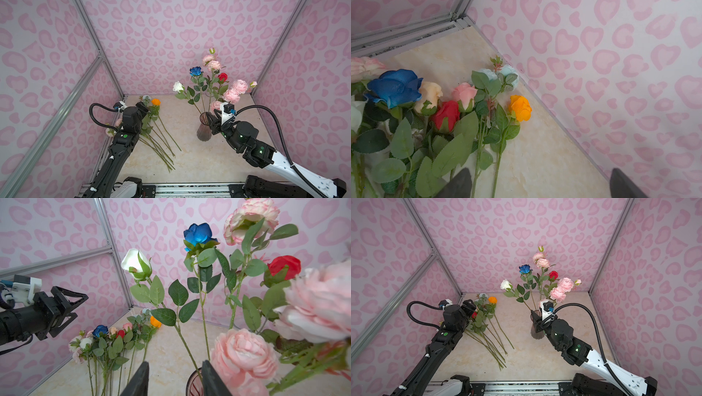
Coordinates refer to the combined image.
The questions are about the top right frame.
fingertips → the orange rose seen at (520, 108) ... 14in.
